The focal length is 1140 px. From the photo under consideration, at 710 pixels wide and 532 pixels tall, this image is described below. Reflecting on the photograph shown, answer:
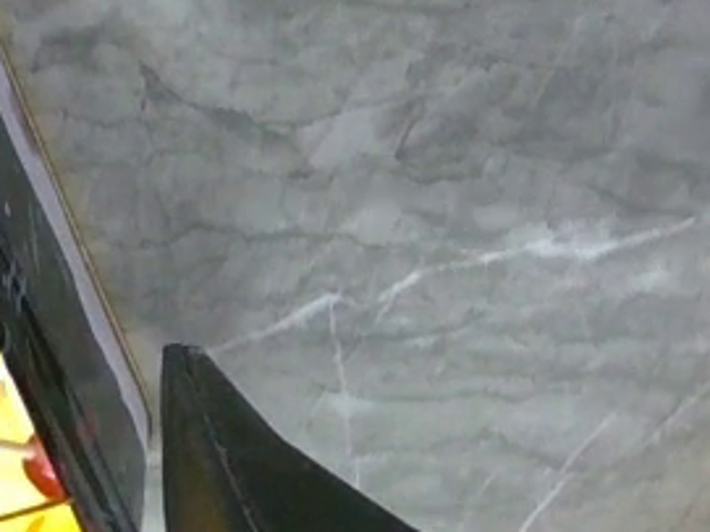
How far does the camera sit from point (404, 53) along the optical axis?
0.617 ft

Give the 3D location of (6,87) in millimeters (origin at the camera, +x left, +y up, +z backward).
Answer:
(56, 29, -177)

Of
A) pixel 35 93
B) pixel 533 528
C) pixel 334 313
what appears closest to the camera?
pixel 35 93

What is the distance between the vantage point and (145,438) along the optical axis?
0.205 meters

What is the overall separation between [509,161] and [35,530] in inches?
4.00

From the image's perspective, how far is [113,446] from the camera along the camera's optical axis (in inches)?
6.64

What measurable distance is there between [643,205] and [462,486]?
0.061 meters

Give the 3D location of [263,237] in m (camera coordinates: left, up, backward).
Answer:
(0.016, 0.005, -0.197)

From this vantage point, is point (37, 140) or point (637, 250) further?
point (637, 250)

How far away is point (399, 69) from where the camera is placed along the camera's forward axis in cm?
18.9

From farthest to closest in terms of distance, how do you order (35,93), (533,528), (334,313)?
(533,528), (334,313), (35,93)

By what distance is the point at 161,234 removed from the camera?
0.637 ft

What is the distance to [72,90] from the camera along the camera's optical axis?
18.1cm

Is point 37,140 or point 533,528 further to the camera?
point 533,528

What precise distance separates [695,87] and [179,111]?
83 mm

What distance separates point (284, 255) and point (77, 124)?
0.139 ft

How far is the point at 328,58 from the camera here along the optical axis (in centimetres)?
18.6

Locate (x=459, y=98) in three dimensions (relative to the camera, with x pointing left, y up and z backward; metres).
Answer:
(-0.016, 0.027, -0.193)

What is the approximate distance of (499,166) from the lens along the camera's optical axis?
0.652 ft

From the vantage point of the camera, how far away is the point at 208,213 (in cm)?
19.4

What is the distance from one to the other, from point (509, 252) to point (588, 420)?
0.123 feet

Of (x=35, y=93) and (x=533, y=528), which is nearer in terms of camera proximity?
(x=35, y=93)

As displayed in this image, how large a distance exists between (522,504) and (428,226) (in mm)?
61
